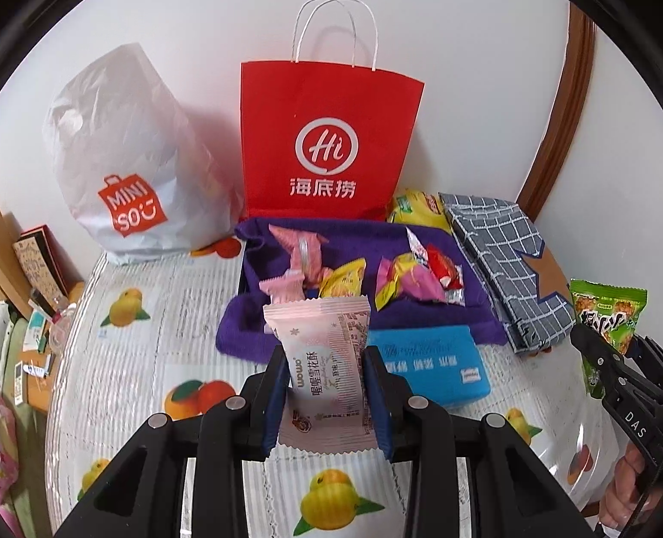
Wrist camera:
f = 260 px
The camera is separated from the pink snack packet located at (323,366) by 104 mm.
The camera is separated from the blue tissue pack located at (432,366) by 224 mm.
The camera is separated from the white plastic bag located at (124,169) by 225 mm.
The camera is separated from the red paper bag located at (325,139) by 319 mm.
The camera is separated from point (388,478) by 192 mm.
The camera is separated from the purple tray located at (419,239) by 434 mm.
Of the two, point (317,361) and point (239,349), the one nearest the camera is point (317,361).
